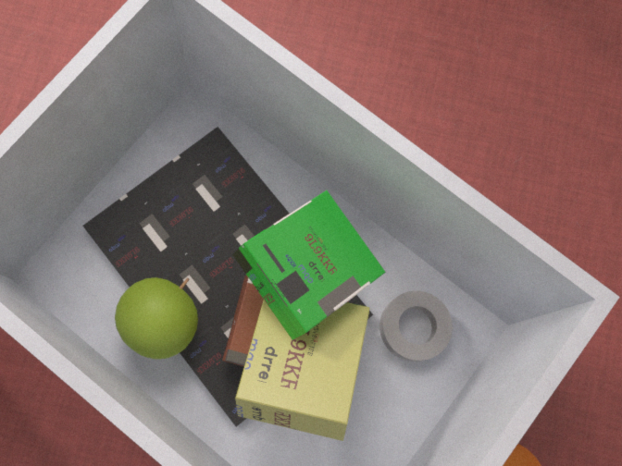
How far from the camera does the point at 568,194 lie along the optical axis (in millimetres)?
669

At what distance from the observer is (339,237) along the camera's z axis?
0.53 m

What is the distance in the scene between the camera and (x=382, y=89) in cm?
68.0

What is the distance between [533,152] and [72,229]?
1.381ft

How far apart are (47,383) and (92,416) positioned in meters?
0.05

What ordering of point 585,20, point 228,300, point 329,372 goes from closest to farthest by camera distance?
point 329,372 → point 228,300 → point 585,20

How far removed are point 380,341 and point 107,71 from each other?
31.3 centimetres

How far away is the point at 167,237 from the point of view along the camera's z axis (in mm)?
622

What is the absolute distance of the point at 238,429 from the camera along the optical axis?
1.970 feet

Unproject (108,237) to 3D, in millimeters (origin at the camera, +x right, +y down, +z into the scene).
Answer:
(-174, 4, 619)

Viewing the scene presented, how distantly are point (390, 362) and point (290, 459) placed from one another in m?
0.12

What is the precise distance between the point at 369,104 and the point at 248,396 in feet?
1.01

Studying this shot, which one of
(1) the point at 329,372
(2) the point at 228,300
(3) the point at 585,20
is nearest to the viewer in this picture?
(1) the point at 329,372

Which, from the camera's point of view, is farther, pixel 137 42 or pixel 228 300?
pixel 228 300

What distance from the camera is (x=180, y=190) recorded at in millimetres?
632

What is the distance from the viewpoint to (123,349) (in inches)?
23.94

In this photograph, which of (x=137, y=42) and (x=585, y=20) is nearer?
(x=137, y=42)

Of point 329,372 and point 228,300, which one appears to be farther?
point 228,300

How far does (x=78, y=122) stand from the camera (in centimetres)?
52.9

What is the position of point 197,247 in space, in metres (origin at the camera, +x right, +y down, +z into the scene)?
(-0.098, 0.012, 0.622)

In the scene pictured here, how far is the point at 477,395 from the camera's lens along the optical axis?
1.849 feet

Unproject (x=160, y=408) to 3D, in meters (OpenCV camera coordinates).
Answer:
(-0.121, 0.142, 0.581)

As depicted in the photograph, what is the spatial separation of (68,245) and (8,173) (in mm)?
144
